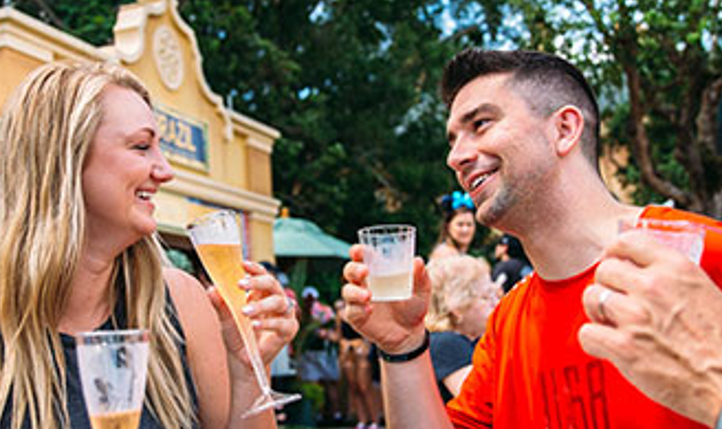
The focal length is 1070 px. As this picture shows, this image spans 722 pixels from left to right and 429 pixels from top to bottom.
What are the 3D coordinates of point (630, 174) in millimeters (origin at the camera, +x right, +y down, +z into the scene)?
(5923, -871, 23793)

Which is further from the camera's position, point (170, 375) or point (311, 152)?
point (311, 152)

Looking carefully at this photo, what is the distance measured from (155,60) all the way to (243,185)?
3012 mm

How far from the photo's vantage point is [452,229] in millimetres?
7707

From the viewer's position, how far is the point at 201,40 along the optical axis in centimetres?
1779

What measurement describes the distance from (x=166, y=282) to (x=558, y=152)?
1117mm

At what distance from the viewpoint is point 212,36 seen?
18141mm

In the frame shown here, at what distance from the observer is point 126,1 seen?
1679 centimetres

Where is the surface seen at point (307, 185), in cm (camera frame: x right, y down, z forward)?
(-106, -55, 2061)

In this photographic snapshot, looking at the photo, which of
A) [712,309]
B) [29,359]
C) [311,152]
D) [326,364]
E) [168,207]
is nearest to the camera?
[712,309]

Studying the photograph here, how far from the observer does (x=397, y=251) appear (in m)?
2.47

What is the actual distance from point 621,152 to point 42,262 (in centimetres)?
2348

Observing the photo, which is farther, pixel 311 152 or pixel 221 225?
pixel 311 152

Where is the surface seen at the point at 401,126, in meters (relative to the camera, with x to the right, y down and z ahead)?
(0.85, -1.87, 22.78)

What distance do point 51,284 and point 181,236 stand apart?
9.66 metres

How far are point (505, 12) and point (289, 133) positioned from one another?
4.95 metres

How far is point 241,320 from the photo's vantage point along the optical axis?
8.57 feet

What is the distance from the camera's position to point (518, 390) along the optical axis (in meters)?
2.71

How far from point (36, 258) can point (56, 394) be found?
35cm

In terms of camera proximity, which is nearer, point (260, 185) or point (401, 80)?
point (260, 185)

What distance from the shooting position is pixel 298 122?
20314 millimetres

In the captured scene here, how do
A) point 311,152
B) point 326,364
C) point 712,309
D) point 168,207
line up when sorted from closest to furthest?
point 712,309 < point 168,207 < point 326,364 < point 311,152

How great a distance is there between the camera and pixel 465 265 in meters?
5.22
